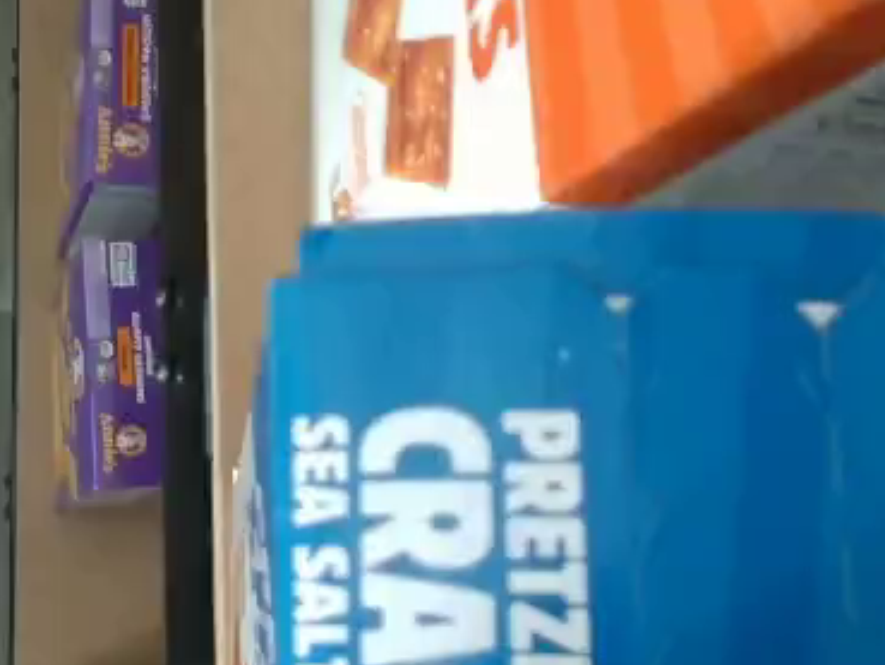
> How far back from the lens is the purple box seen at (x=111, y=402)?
30.2 inches
